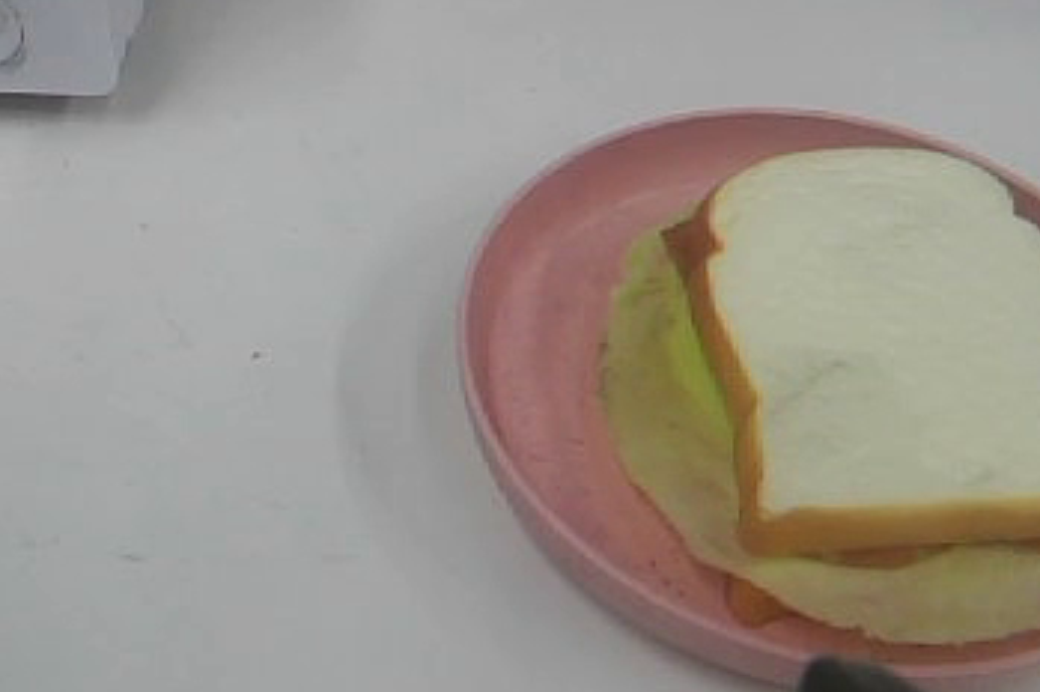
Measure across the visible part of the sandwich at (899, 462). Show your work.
Real size ≈ 14.8 cm
Opposite edges: (736, 178), (999, 635)
Size in pixels = √((999 − 736)² + (635 − 178)²) = 527 px
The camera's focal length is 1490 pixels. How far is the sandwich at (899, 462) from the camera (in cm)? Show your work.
Distance = focal length × real size / size in pixels = 1490 × 14.8 / 527 = 41.8 cm
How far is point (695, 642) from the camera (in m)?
0.384
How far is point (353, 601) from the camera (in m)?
0.408
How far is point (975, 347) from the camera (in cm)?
40.0
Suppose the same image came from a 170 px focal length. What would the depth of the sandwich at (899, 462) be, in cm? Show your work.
Distance = focal length × real size / size in pixels = 170 × 14.8 / 527 = 4.8 cm
